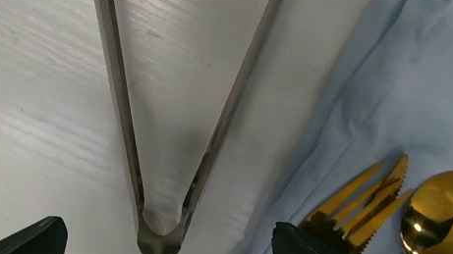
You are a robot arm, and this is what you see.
The gap between the jaw tips and the fork seen at 346,228 is about 89 mm.
For the fingertips to be even with the light blue cloth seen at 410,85, the arm must advance 44 mm.
The arm's lateral step to align the jaws with the light blue cloth is 95 mm right.
